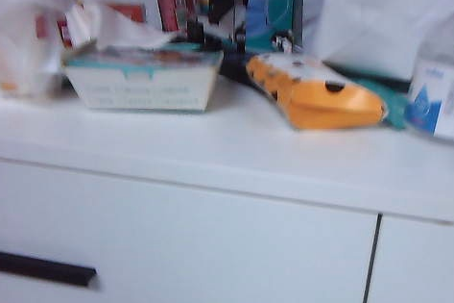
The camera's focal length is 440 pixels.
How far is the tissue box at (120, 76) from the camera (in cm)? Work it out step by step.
True size: about 12.5 cm
Edges: (67, 75), (215, 78)
Apparent size = sqrt((215 - 67)^2 + (78 - 75)^2) = 148 px
Distance from the camera = focal length * true size / apparent size = 440 * 12.5 / 148 = 37.2 cm
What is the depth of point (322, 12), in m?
0.47
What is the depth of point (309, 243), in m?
0.33
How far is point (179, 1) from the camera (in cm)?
70.6
